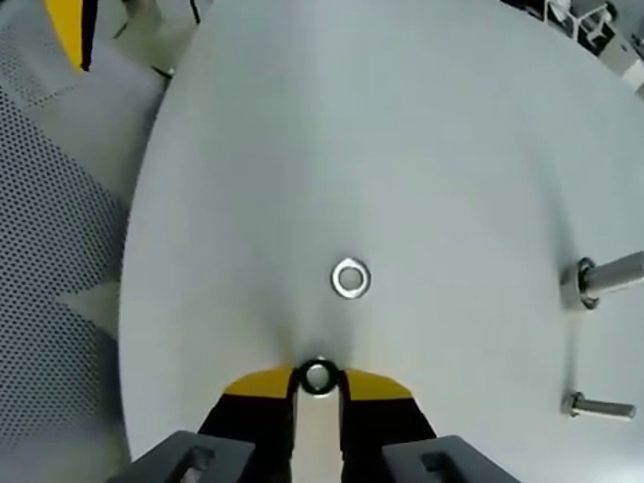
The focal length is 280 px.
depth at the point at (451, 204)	147 millimeters
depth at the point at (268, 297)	129 millimeters
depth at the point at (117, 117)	145 millimeters
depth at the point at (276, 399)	78 millimeters
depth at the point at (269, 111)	162 millimeters
